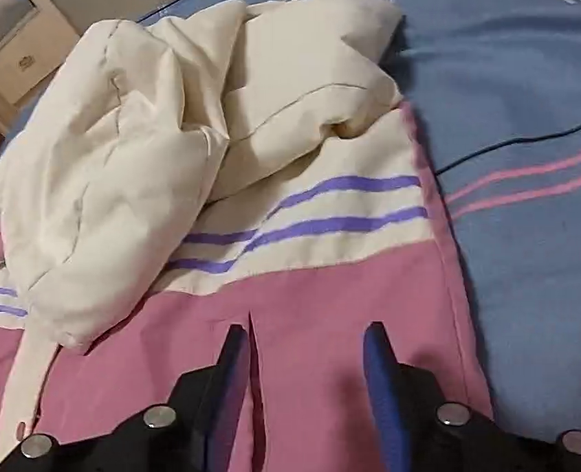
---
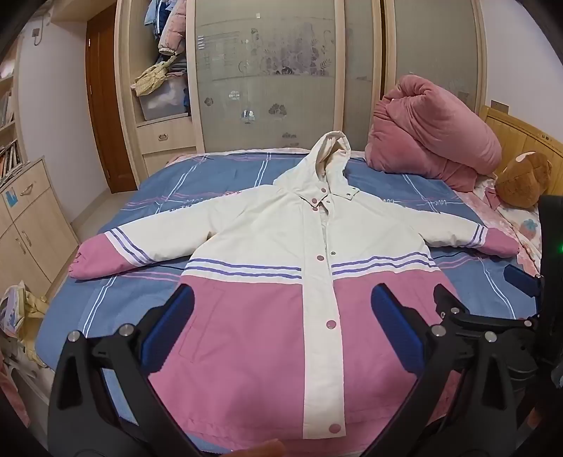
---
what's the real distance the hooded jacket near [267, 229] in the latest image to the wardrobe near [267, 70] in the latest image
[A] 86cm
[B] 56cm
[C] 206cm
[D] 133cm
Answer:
A
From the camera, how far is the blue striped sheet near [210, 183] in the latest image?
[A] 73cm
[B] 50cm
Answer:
A
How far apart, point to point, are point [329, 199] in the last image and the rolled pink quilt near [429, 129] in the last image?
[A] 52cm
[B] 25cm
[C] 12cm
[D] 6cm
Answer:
A
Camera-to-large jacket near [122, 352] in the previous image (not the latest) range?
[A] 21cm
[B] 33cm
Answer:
A
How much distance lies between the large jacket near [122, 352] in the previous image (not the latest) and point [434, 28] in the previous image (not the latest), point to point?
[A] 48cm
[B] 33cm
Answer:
B
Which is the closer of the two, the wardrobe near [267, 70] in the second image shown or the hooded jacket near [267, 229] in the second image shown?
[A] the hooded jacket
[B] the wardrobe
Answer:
A
